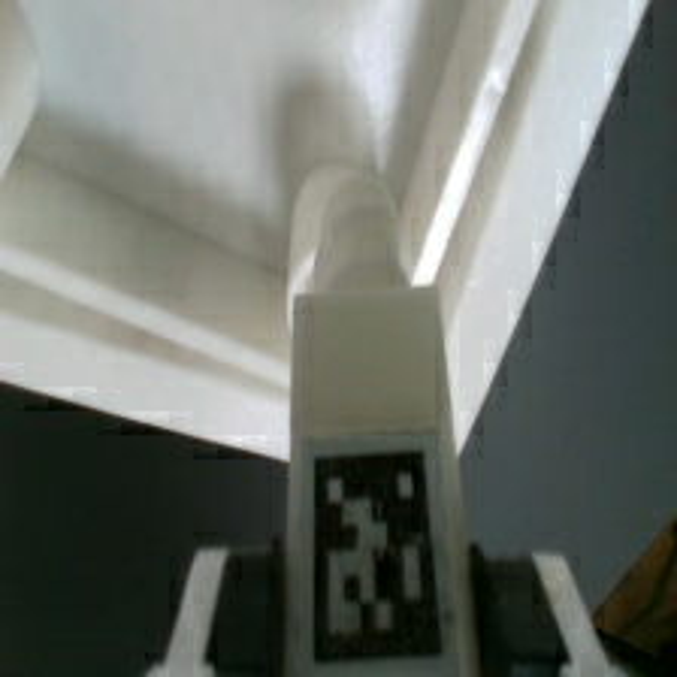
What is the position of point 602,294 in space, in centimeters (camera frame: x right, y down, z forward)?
(10.2, -0.9, 18.9)

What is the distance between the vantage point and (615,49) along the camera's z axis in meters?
0.12

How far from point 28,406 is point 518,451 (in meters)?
0.22

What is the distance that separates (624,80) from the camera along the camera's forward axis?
0.497 feet

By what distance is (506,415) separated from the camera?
0.22m

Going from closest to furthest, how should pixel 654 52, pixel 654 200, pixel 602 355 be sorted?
pixel 654 52 < pixel 654 200 < pixel 602 355

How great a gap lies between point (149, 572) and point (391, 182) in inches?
7.65

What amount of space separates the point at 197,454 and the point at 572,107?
0.18 meters

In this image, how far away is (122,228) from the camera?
0.16 metres

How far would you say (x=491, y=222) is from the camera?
138 mm

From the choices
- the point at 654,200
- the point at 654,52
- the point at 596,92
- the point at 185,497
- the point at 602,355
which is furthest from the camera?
the point at 185,497

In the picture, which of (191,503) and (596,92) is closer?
(596,92)

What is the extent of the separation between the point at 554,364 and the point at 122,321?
0.17 meters

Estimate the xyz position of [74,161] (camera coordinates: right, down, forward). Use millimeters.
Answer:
(-91, -32, 161)

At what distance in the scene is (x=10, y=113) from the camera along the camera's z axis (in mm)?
136

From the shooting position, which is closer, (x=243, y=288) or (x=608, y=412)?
(x=243, y=288)

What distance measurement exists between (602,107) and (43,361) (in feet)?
0.57

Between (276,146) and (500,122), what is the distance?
0.07 metres

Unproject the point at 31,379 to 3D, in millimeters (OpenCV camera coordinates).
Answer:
(-106, 9, 162)

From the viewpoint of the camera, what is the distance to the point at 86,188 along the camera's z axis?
16.2cm

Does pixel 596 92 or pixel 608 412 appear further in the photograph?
pixel 608 412

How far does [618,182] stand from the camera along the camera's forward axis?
16.7 cm

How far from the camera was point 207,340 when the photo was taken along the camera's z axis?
0.524 ft
